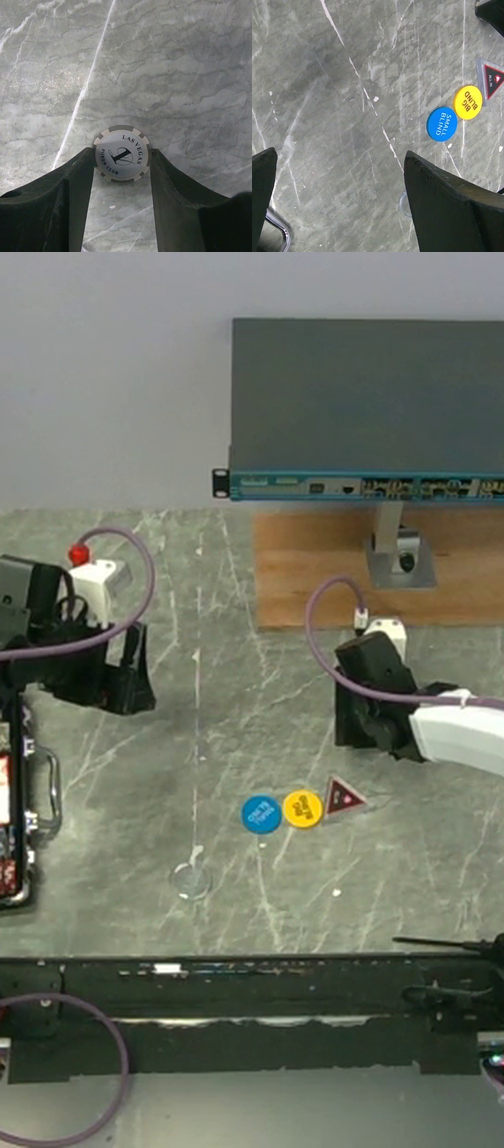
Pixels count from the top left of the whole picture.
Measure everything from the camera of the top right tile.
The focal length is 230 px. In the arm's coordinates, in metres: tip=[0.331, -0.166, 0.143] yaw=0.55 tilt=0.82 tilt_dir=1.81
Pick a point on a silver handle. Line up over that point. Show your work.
Silver handle: pixel (286, 233)
Spot straight below the gripper: (311, 129)
Offset right in the picture ~ -0.033 m
Offset up in the picture ~ -0.129 m
Picture right, in the arm's axes = (cos(yaw), sin(yaw)) = (cos(0.55), sin(0.55)) = (0.853, 0.523)
Picture up, in the arm's axes = (-sin(yaw), cos(yaw)) = (-0.523, 0.853)
Move = offset right * picture right + offset up * picture up = -0.033 * (0.853, 0.523) + (-0.129) * (-0.523, 0.853) = (0.039, -0.127) m
Goal = tip + move = (0.331, -0.166) + (0.039, -0.127) = (0.370, -0.293) m
Length of the move = sqrt(0.039**2 + (-0.127)**2) = 0.133 m
Already lined up (within 0.02 m)? 0.133 >= 0.02, so no
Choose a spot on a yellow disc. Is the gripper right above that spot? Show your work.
Yellow disc: pixel (468, 101)
Spot straight below the gripper: (311, 129)
Offset right in the picture ~ 0.227 m
Offset up in the picture ~ 0.035 m
Picture right, in the arm's axes = (cos(yaw), sin(yaw)) = (cos(0.55), sin(0.55)) = (0.853, 0.523)
Picture up, in the arm's axes = (-sin(yaw), cos(yaw)) = (-0.523, 0.853)
Move = offset right * picture right + offset up * picture up = 0.227 * (0.853, 0.523) + 0.035 * (-0.523, 0.853) = (0.175, 0.149) m
Goal = tip + move = (0.331, -0.166) + (0.175, 0.149) = (0.506, -0.017) m
Length of the move = sqrt(0.175**2 + 0.149**2) = 0.230 m
Lined up (within 0.02 m)? 0.230 >= 0.02, so no
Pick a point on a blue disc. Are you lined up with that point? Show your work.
Blue disc: pixel (442, 123)
Spot straight below the gripper: (311, 129)
Offset right in the picture ~ 0.185 m
Offset up in the picture ~ 0.003 m
Picture right, in the arm's axes = (cos(yaw), sin(yaw)) = (cos(0.55), sin(0.55)) = (0.853, 0.523)
Picture up, in the arm's axes = (-sin(yaw), cos(yaw)) = (-0.523, 0.853)
Move = offset right * picture right + offset up * picture up = 0.185 * (0.853, 0.523) + 0.003 * (-0.523, 0.853) = (0.156, 0.099) m
Goal = tip + move = (0.331, -0.166) + (0.156, 0.099) = (0.487, -0.067) m
Length of the move = sqrt(0.156**2 + 0.099**2) = 0.185 m
Lined up (within 0.02 m)? 0.185 >= 0.02, so no
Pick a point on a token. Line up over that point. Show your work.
Token: pixel (493, 79)
Spot straight below the gripper: (311, 129)
Offset right in the picture ~ 0.265 m
Offset up in the picture ~ 0.067 m
Picture right, in the arm's axes = (cos(yaw), sin(yaw)) = (cos(0.55), sin(0.55)) = (0.853, 0.523)
Picture up, in the arm's axes = (-sin(yaw), cos(yaw)) = (-0.523, 0.853)
Move = offset right * picture right + offset up * picture up = 0.265 * (0.853, 0.523) + 0.067 * (-0.523, 0.853) = (0.191, 0.196) m
Goal = tip + move = (0.331, -0.166) + (0.191, 0.196) = (0.522, 0.030) m
Length of the move = sqrt(0.191**2 + 0.196**2) = 0.274 m
Already lined up (within 0.02 m)? 0.274 >= 0.02, so no
